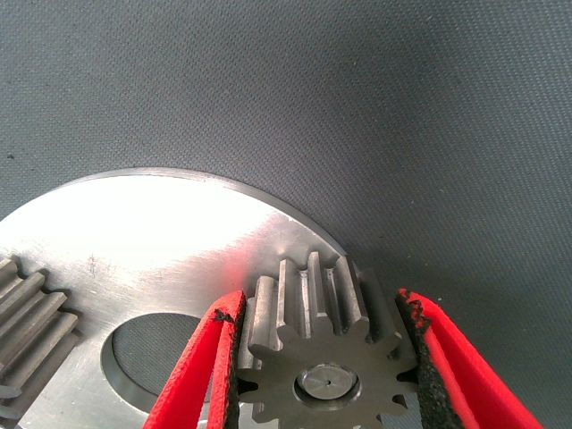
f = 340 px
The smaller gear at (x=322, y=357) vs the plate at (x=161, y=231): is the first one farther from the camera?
no

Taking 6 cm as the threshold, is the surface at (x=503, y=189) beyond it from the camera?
yes

